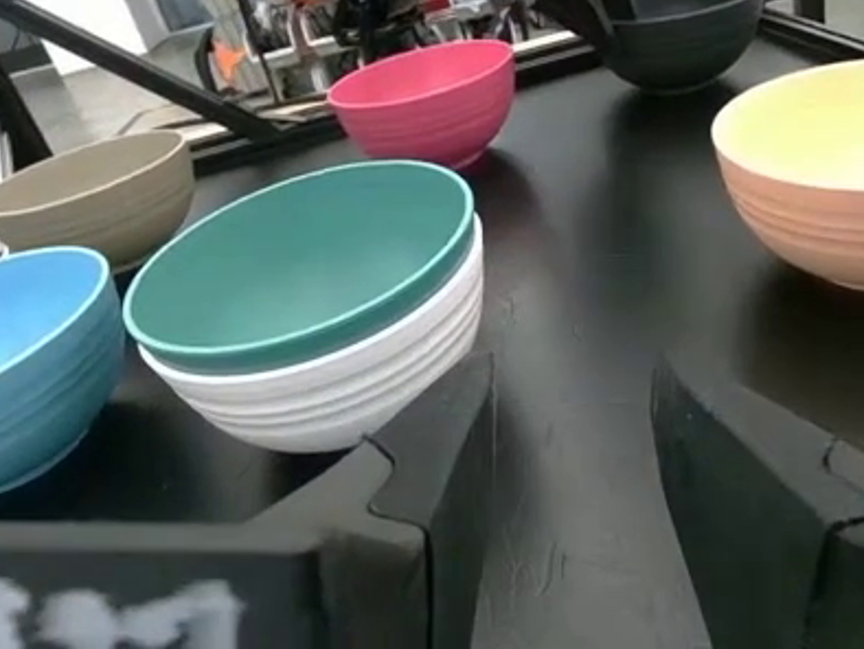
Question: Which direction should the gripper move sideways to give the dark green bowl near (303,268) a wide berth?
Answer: right

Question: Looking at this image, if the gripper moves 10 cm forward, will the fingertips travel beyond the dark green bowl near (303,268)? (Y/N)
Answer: N

